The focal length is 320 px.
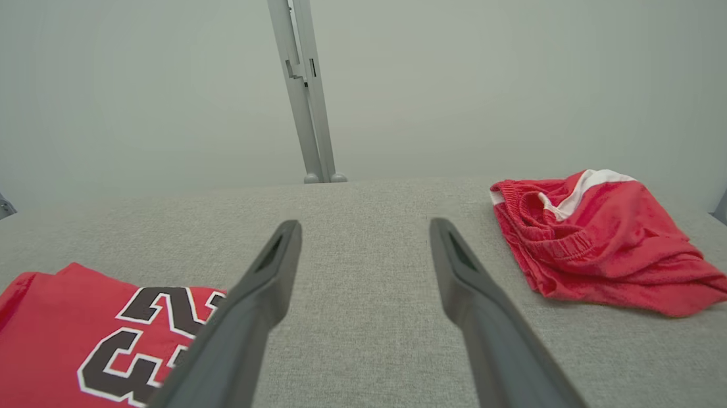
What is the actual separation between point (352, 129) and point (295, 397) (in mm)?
596

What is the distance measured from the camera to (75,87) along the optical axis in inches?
28.85

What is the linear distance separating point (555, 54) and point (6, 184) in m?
1.490

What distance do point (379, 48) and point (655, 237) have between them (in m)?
0.540

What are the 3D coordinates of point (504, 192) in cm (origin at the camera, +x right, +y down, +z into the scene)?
(14.3, -1.2, 33.6)

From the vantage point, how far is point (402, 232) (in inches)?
13.83

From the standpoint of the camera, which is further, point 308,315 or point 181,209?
point 181,209

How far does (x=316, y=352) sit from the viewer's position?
0.240 metres

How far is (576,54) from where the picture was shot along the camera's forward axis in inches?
24.33

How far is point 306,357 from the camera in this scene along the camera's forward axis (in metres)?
0.237

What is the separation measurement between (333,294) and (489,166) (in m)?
0.585

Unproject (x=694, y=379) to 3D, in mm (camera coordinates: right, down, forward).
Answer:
(209, 111, 201)

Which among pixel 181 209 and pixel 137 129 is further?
pixel 137 129

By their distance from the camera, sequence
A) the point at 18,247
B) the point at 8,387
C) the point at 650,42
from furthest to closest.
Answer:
the point at 650,42
the point at 18,247
the point at 8,387

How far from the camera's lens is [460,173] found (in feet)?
2.512

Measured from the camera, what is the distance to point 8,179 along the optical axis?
89.2 cm

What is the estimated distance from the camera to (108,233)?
0.410 m

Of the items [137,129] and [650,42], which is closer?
[650,42]

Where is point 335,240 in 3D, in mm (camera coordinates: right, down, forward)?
(-30, 39, 348)

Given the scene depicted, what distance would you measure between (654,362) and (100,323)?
0.386 metres

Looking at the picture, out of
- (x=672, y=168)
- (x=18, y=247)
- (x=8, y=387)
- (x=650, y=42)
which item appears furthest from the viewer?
(x=672, y=168)

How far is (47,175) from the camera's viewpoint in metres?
0.873

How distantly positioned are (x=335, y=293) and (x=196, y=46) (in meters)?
0.655
